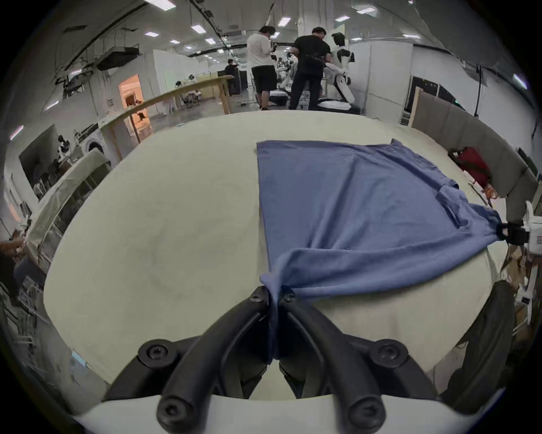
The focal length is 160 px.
Estimate how far from the lens the spot at [168, 114] is. Measure in inches. Leave out the unit.
179.4
Find the distance between the spot at [184, 172] and the spot at [354, 141]. Measure in inches. Leave out the unit.
20.9
does the spot at [393, 185] exceed 5 in in distance from the camera
yep
closer to camera: the spot at [184, 172] or the spot at [337, 269]?
spot at [337, 269]
Camera distance of the spot at [366, 90] in inches? Leave out the unit.
85.2
Depth estimate for the spot at [274, 104], please. Measure in inches. Leave out the unit.
116.8
How far is the spot at [337, 269] located from the spot at [168, 114] in inches? Leave out the unit.
284.7
